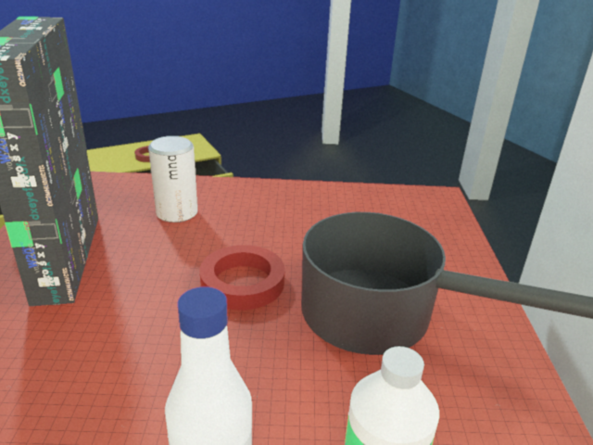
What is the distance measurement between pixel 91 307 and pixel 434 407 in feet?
1.463

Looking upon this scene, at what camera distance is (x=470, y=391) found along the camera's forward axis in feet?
1.883

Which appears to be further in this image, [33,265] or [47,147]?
[33,265]

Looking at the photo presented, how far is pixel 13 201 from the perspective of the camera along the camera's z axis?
0.589 m

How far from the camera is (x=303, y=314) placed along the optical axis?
0.666 m

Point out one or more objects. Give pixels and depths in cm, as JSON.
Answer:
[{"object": "box", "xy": [35, 152], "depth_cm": 56.5}, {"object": "bottle", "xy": [393, 404], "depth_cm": 39.1}, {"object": "can", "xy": [173, 178], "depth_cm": 80.3}, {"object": "pot", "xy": [392, 266], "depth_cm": 73.4}]

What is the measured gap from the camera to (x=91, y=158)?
1.987 meters

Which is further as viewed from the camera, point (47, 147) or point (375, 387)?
point (47, 147)

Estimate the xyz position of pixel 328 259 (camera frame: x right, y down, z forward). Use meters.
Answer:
(0.044, 0.050, 0.725)

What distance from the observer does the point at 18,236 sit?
61.2 centimetres

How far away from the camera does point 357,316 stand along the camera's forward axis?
588 mm

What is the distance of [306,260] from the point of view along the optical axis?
24.27 inches

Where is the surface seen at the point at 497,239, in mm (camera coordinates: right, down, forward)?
(939, 81, 2480)

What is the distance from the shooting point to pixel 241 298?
2.177 feet

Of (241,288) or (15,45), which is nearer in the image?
(15,45)

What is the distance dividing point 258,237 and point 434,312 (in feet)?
0.940

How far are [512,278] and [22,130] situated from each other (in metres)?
2.076

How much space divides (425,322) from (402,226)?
13.4cm
